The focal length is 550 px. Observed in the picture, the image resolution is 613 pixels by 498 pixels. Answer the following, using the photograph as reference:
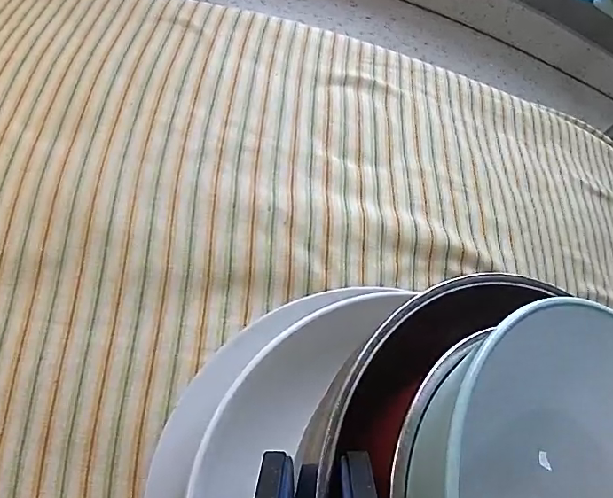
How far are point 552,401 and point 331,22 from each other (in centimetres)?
36.3

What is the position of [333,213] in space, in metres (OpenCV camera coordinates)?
(0.013, -0.018, 0.267)

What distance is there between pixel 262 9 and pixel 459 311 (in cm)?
33.3

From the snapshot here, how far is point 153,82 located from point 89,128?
47 millimetres

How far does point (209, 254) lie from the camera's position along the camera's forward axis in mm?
237

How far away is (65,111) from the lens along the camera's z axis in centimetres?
25.0

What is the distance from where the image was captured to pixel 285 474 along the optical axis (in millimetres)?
106

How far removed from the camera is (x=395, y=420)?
0.121 metres

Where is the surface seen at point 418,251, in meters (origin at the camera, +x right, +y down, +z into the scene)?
(0.056, 0.001, 0.273)

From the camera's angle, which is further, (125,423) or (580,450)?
(125,423)

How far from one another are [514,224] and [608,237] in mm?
98

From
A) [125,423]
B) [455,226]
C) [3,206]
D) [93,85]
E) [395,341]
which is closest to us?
[395,341]

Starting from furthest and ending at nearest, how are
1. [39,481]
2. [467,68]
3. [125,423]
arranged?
1. [467,68]
2. [125,423]
3. [39,481]

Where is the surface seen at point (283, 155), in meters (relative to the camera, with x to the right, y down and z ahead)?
(-0.012, -0.048, 0.279)

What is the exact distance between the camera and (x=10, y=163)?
0.739ft

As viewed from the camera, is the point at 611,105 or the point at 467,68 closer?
the point at 467,68

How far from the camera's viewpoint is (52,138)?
0.240m

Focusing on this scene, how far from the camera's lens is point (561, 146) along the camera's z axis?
386mm

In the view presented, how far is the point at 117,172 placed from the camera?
0.241 meters

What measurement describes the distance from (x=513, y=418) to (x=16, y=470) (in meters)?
0.170

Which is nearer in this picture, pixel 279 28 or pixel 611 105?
pixel 279 28

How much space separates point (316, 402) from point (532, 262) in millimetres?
186

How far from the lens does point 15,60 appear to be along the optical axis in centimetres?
25.5
